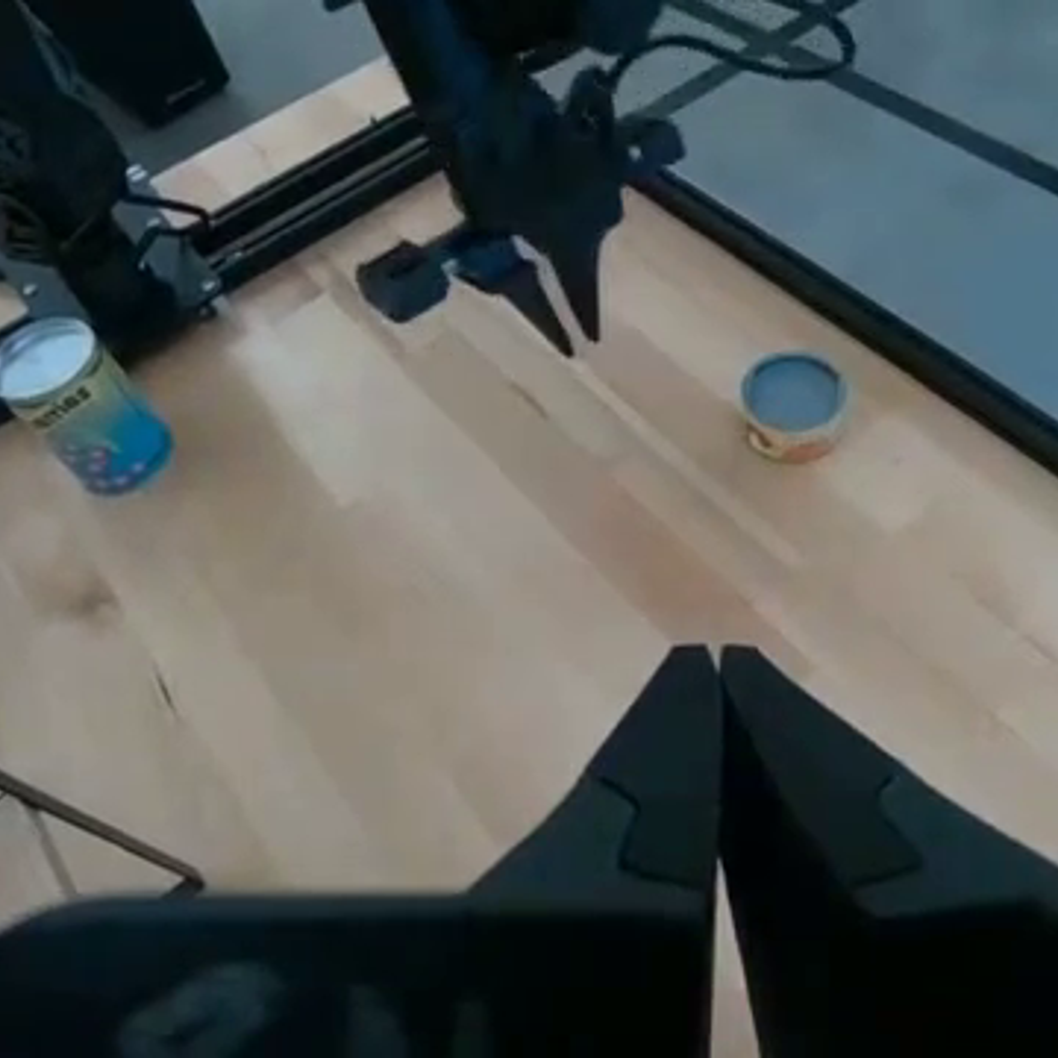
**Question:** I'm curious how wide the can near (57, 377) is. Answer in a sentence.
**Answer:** The width across the can near (57, 377) works out to 6.3 centimeters.

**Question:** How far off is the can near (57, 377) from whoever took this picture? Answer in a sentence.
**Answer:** The distance from the camera to the can near (57, 377) comes out to 57.2 centimeters.

